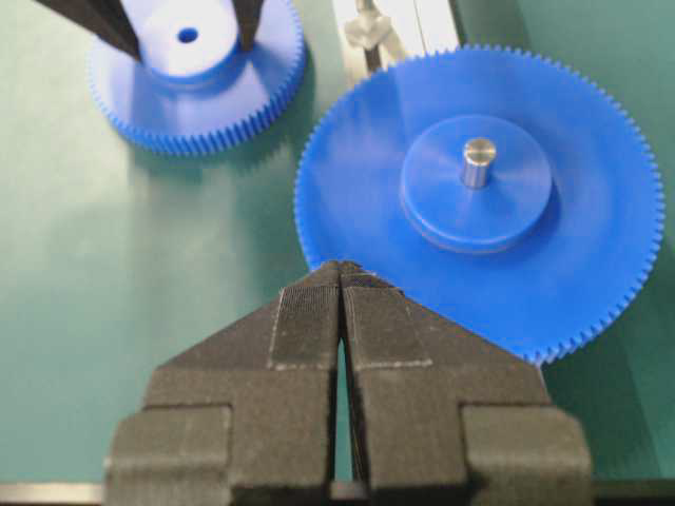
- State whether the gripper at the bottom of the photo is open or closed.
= The gripper is closed, with its fingertips together.
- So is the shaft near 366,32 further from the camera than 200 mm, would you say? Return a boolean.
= true
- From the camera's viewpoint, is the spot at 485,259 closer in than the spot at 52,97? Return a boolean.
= true
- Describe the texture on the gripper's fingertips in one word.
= Ridged
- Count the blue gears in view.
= Two blue gears
